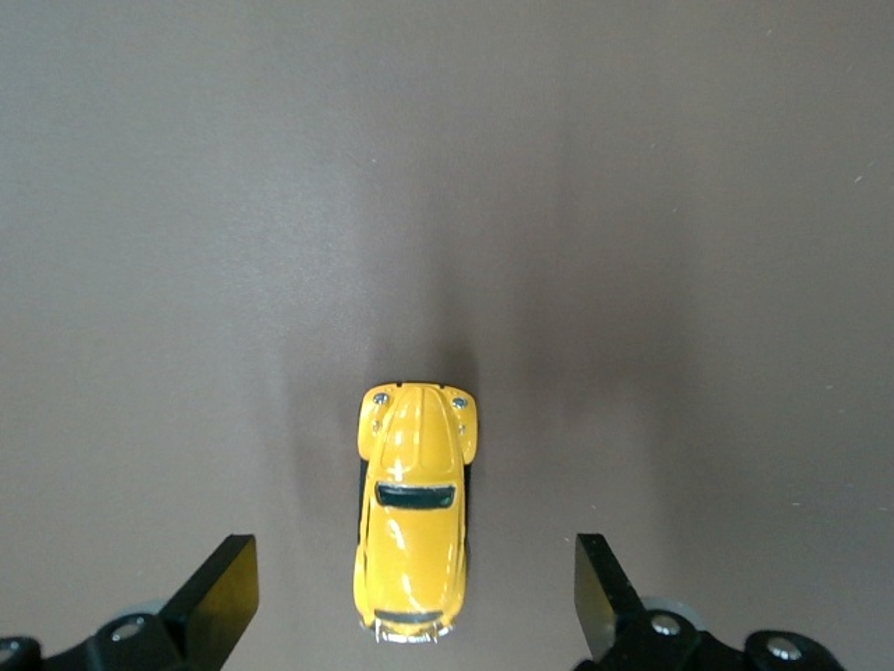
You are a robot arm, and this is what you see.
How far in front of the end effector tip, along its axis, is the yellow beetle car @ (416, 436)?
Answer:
Approximately 41 mm.
